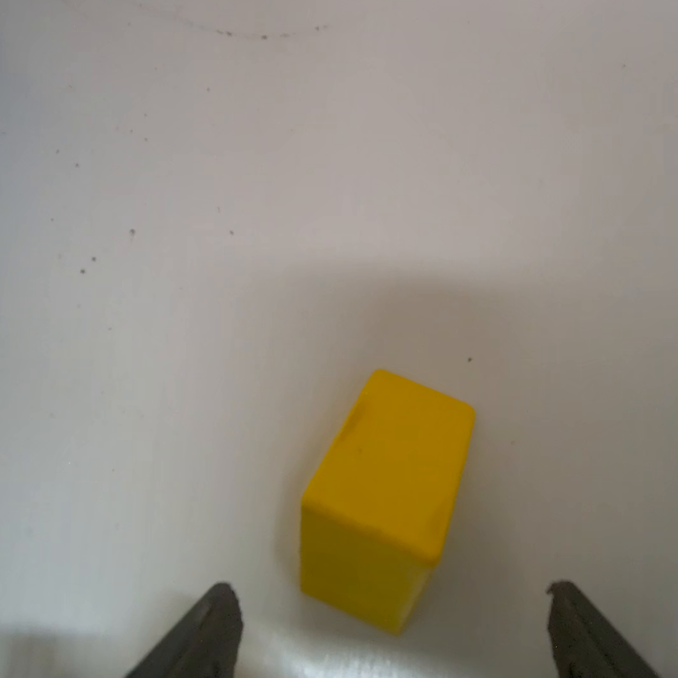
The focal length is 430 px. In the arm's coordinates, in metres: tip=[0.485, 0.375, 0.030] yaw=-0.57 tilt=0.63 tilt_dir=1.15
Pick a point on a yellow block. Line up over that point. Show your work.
Yellow block: at (385, 495)
Where the gripper would land: (392, 603)
Offset right in the picture ≈ 0.000 m
Offset up in the picture ≈ 0.025 m
Picture right, in the arm's axes = (cos(yaw), sin(yaw)) = (cos(-0.57), sin(-0.57)) = (0.842, -0.540)
Picture up, in the arm's axes = (-sin(yaw), cos(yaw)) = (0.540, 0.842)
Move = offset right × picture right + offset up × picture up = 0.000 × (0.842, -0.540) + 0.025 × (0.540, 0.842) = (0.014, 0.021) m
Target = tip + move = (0.485, 0.375) + (0.014, 0.021) = (0.499, 0.396) m
Distance to move = √(0.014² + 0.021²) = 0.025 m
Lined up to begin with (within 0.02 m)? 0.025 ≥ 0.02, so no
